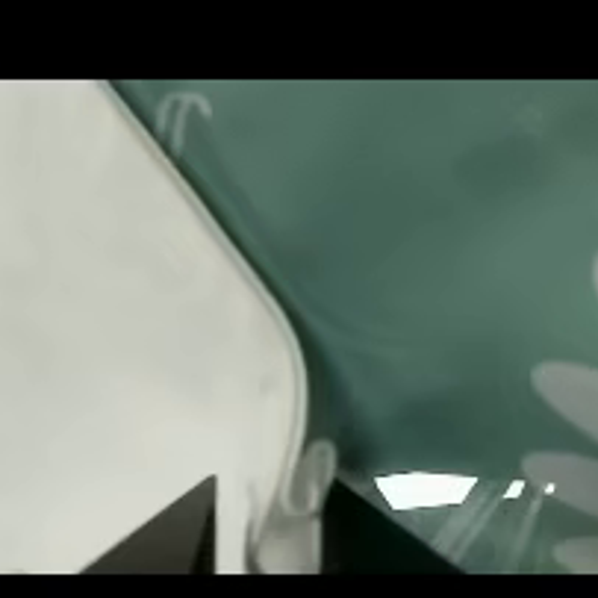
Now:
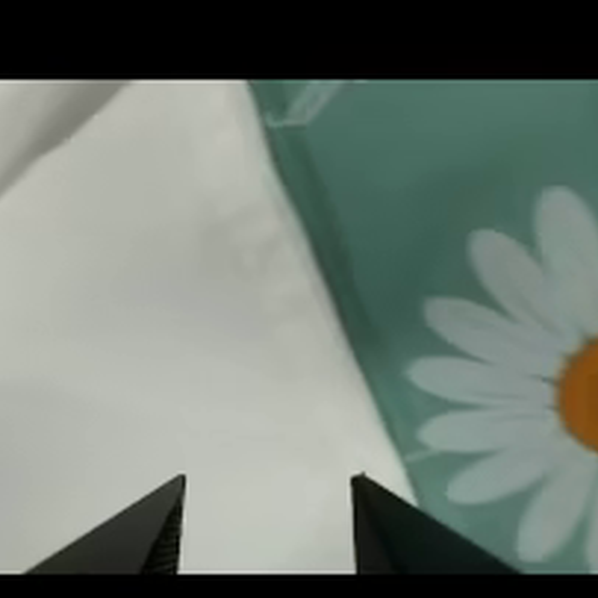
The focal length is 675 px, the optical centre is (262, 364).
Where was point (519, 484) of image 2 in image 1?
out of view
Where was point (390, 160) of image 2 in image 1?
[420, 156]
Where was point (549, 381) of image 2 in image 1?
out of view
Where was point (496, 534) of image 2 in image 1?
out of view
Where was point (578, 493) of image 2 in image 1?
out of view
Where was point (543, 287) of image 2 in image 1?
out of view
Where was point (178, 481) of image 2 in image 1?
on the gripper
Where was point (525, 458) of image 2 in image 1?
out of view
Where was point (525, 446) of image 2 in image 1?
out of view
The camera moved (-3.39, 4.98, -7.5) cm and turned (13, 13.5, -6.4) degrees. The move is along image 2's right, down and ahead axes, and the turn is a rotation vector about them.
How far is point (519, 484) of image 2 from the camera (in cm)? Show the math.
In image 1: out of view, so can't triangulate
Depth ≈ 19.5 cm
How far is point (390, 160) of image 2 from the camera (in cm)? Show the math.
In image 1: (420, 156)
Lens distortion: small
With the camera's turn undone = (420, 156) rotated by (-13, -13.5, 6.4) degrees = (267, 328)
Shift in y = 328 − 160 = 168 px
Pixels from centre = 328 − 364 = -36 px
Depth = (focal length × move down − pixels from centre × move ahead) / shift = (675 × 4.98 − (-36) × (-7.5)) / 168 = (3361.5 − 270) / 168 = 3091.5 / 168 = 18.4 cm
